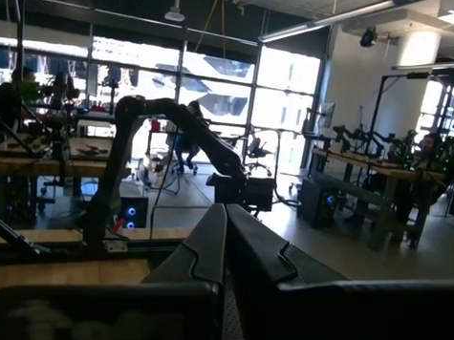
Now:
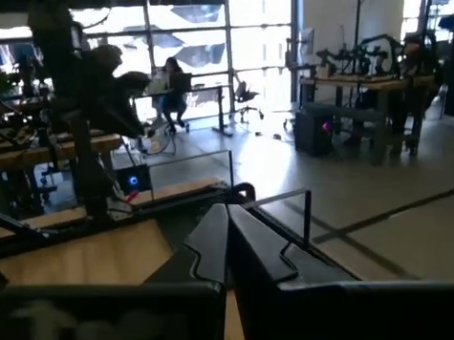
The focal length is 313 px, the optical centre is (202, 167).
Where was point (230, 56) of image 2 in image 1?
[250, 112]
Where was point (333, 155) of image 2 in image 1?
[333, 230]
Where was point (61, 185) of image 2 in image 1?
[60, 200]
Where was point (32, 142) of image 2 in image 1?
[45, 153]
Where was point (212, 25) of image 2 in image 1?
[239, 80]
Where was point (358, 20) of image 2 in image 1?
[378, 105]
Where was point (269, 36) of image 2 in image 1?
[290, 102]
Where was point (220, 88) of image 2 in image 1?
[235, 139]
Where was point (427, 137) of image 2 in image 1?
[430, 232]
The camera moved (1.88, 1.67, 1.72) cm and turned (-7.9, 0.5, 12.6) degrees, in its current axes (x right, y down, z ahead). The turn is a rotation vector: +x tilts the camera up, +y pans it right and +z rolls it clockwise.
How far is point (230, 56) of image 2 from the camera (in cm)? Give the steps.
Same point in image 1: (250, 112)
Lens distortion: small
With the camera's turn undone = (250, 112) rotated by (7.9, -0.5, -12.6) degrees = (230, 57)
Parallax in y = 57 - 56 = 1 px, too small to triangulate
Depth by eye: about 488.0 cm
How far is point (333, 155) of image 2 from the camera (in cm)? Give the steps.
Same point in image 1: (333, 230)
Lens distortion: small
With the camera's turn undone = (333, 230) rotated by (7.9, -0.5, -12.6) degrees = (334, 157)
Parallax in y = 157 - 155 = 2 px, too small to triangulate
Depth by eye: about 371.8 cm
